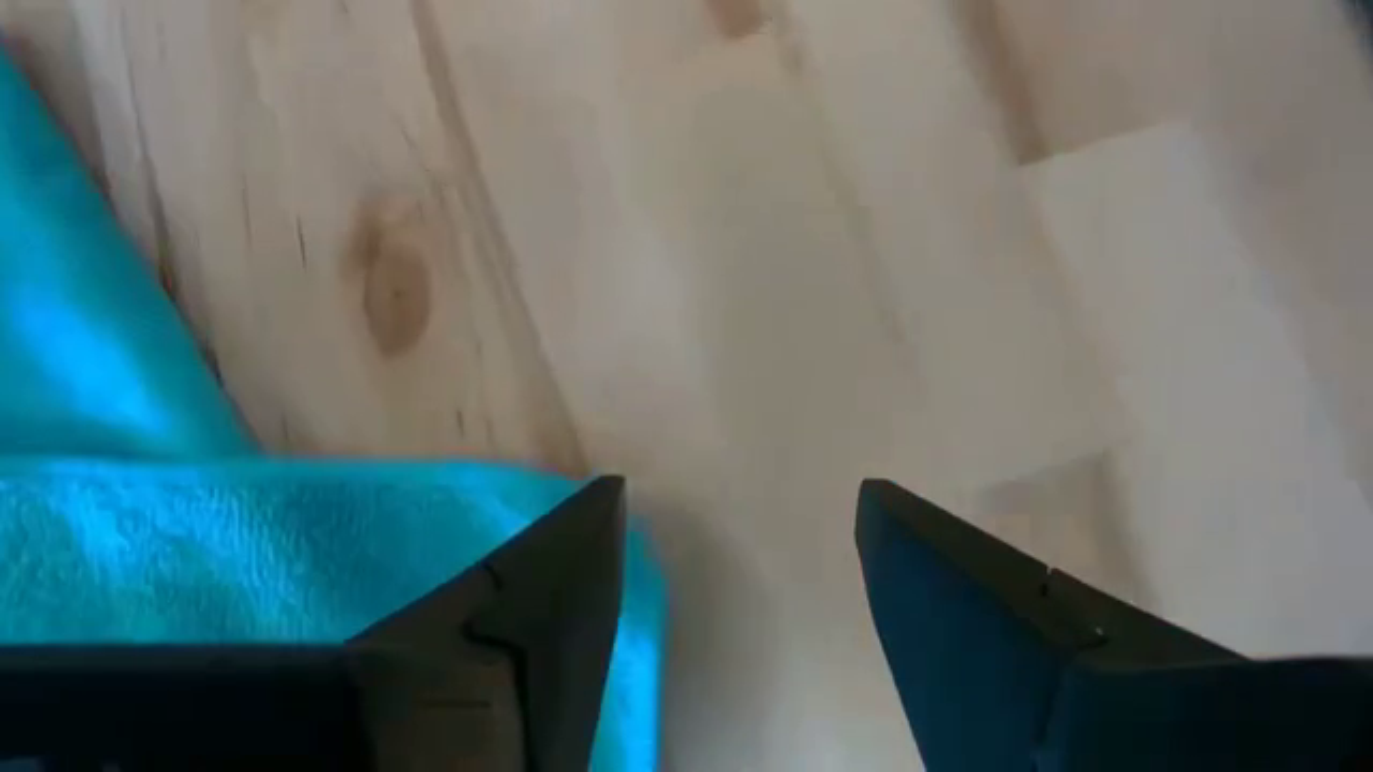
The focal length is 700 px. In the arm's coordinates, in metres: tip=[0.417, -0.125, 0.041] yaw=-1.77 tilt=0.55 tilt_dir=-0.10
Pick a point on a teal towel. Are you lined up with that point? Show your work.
Teal towel: pixel (183, 539)
Spot straight below the gripper: (751, 519)
Error right in the image: about -0.130 m
Error up in the image: about -0.004 m
Image right, in the arm's axes = (cos(yaw), sin(yaw)) = (cos(-1.77), sin(-1.77)) = (-0.198, -0.980)
Image up, in the arm's axes = (-sin(yaw), cos(yaw)) = (0.980, -0.198)
Move = error right * image right + error up * image up = -0.130 * (-0.198, -0.980) + (-0.004) * (0.980, -0.198) = (0.022, 0.128) m
New position = tip + move = (0.417, -0.125) + (0.022, 0.128) = (0.439, 0.003) m
Distance to move = sqrt(0.022^2 + 0.128^2) = 0.130 m
Lined up (within 0.02 m)? 0.130 >= 0.02, so no
